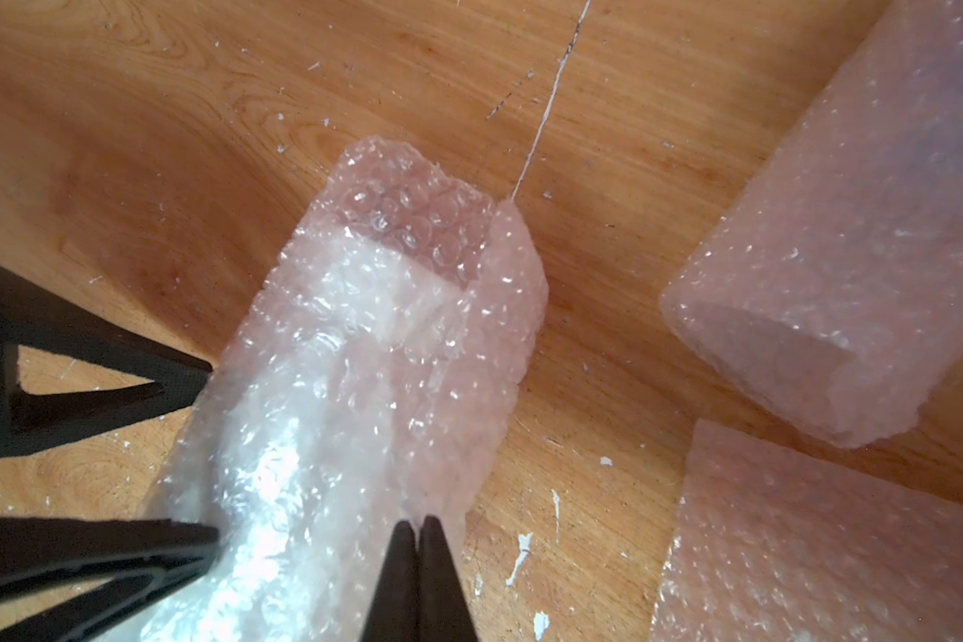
Query: With 1.1 in more along my pointing direction, would I still be short of the roll seen at [350, 357]?
Result: yep
Query: Figure out whether the roll seen at [350, 357] lies left or right of the hand.
Result: left
